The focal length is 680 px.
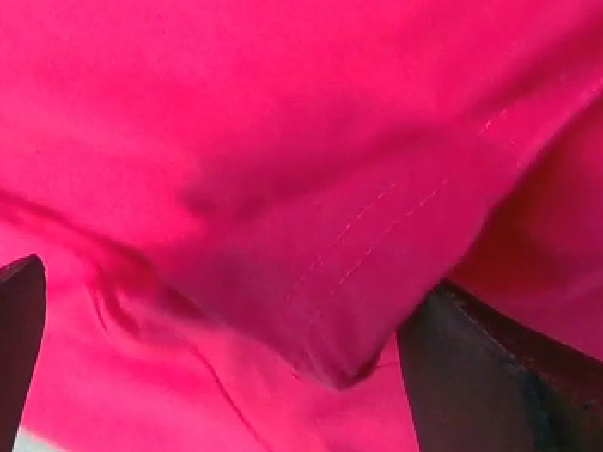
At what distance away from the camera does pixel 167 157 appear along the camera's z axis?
0.16 meters

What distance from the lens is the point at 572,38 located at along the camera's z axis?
0.405 ft

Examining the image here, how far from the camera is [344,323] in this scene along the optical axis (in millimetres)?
152

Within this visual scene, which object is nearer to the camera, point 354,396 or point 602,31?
point 602,31

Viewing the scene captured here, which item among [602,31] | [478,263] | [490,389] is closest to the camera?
[490,389]

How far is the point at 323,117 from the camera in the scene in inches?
5.66

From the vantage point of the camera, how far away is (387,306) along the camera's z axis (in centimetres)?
14.7

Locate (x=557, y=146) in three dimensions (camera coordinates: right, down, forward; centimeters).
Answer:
(4.9, -1.5, 13.3)

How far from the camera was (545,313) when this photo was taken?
146 millimetres

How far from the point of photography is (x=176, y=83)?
0.15 metres

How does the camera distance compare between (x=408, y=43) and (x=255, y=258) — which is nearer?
(x=408, y=43)

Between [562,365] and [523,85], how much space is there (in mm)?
59

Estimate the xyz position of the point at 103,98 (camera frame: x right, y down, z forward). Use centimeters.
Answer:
(-4.7, -3.0, 15.7)

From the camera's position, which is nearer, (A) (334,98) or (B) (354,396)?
(A) (334,98)

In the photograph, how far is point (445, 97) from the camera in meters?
0.13

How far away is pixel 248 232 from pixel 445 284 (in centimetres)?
5.0

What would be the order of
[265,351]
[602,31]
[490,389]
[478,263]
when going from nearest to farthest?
[490,389] → [602,31] → [478,263] → [265,351]

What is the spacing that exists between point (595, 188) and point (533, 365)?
57 millimetres

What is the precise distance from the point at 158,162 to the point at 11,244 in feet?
0.18

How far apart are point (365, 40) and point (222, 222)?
0.06m

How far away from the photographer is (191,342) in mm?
178

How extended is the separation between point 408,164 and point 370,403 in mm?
64

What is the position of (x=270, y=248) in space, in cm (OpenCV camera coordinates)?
(-0.7, 0.5, 15.5)
